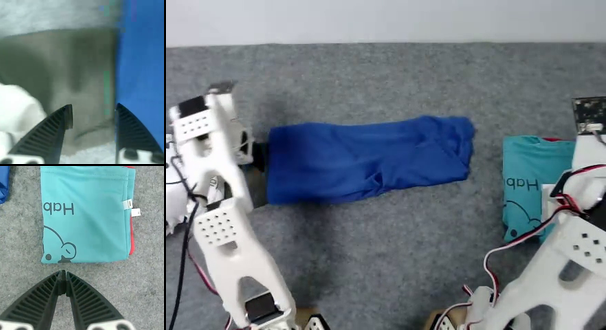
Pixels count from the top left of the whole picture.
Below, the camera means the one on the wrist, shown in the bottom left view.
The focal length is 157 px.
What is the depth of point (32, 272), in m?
0.275
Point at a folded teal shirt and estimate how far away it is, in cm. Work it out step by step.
Pixel: (83, 218)
Edge pixels: (42, 214), (130, 214)
Size in pixels = 130 - 42 = 88 px
Actual size ≈ 14.0 cm
Distance from the camera = focal length * actual size / size in pixels = 157 * 14.0 / 88 = 25.0 cm
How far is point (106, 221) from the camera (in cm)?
25.1
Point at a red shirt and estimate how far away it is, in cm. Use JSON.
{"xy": [131, 235], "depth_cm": 27.5}
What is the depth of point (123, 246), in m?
0.251
